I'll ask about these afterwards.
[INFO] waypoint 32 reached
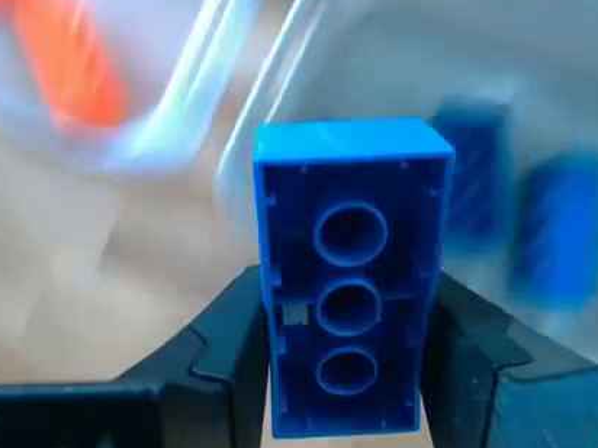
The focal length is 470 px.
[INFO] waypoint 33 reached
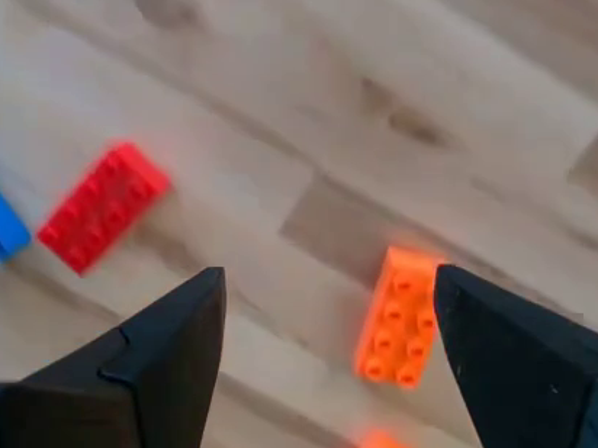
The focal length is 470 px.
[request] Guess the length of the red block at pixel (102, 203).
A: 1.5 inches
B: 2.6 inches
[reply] B
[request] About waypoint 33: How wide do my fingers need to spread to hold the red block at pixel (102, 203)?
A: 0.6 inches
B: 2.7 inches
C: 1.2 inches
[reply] C
